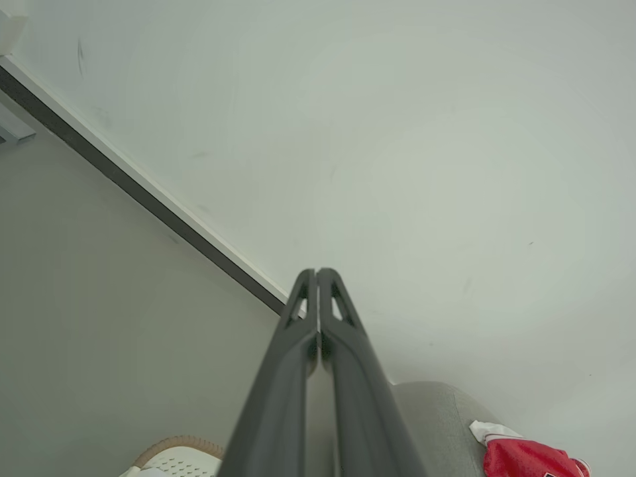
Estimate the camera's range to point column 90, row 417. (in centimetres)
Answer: 42.5
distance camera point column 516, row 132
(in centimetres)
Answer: 59.1
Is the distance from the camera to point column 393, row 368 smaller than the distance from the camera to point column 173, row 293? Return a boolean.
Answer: false
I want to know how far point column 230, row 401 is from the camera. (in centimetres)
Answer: 61.2
